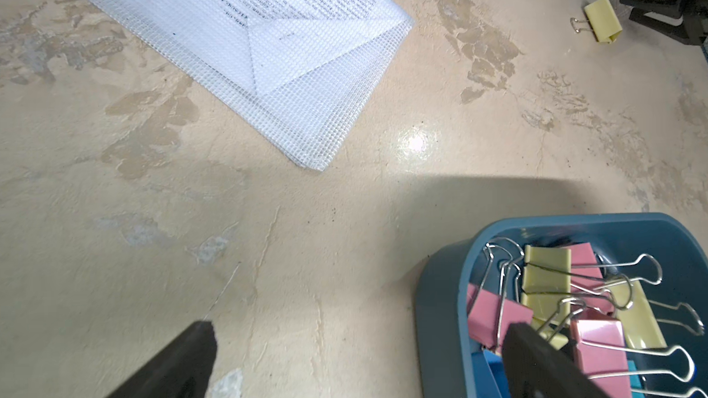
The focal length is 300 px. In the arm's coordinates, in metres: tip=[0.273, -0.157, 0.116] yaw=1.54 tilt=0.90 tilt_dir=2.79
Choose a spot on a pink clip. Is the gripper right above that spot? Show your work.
Pink clip: at (483, 316)
Going straight down, the gripper lands at: (302, 315)
Error right in the picture ~ 0.108 m
Error up in the picture ~ -0.001 m
Picture right, in the arm's axes = (cos(yaw), sin(yaw)) = (cos(1.54), sin(1.54)) = (0.031, 1.000)
Picture up, in the arm's axes = (-sin(yaw), cos(yaw)) = (-1.000, 0.031)
Move = error right * picture right + error up * picture up = 0.108 * (0.031, 1.000) + (-0.001) * (-1.000, 0.031) = (0.004, 0.108) m
New position = tip + move = (0.273, -0.157) + (0.004, 0.108) = (0.277, -0.049) m
Distance to move = sqrt(0.004**2 + 0.108**2) = 0.108 m
Lined up (within 0.02 m)? 0.108 >= 0.02, so no
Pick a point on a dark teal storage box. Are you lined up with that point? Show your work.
Dark teal storage box: at (619, 242)
Going straight down, the gripper lands at: (302, 315)
Error right in the picture ~ 0.266 m
Error up in the picture ~ 0.049 m
Picture right, in the arm's axes = (cos(yaw), sin(yaw)) = (cos(1.54), sin(1.54)) = (0.031, 1.000)
Picture up, in the arm's axes = (-sin(yaw), cos(yaw)) = (-1.000, 0.031)
Move = error right * picture right + error up * picture up = 0.266 * (0.031, 1.000) + 0.049 * (-1.000, 0.031) = (-0.041, 0.268) m
New position = tip + move = (0.273, -0.157) + (-0.041, 0.268) = (0.232, 0.111) m
Distance to move = sqrt((-0.041)**2 + 0.268**2) = 0.271 m
Lined up (within 0.02 m)? 0.271 >= 0.02, so no
